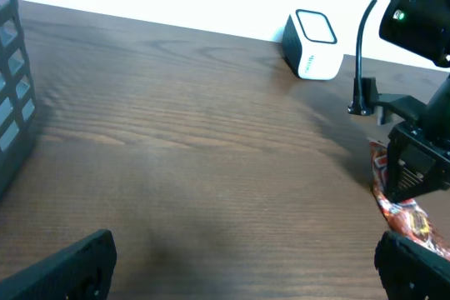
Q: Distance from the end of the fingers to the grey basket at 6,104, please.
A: 219 mm.
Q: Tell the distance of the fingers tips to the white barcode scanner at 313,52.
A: It measures 441 mm.
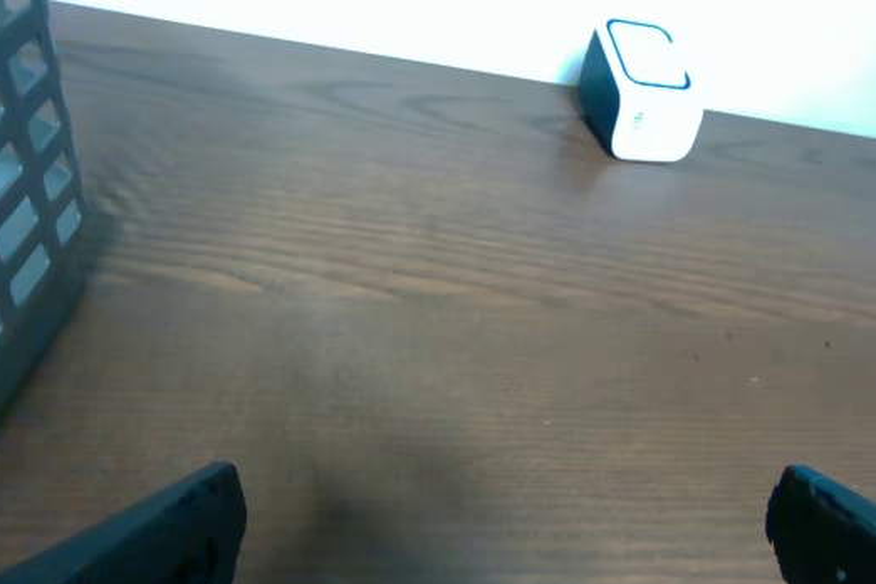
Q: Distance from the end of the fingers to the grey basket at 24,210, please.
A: 218 mm.
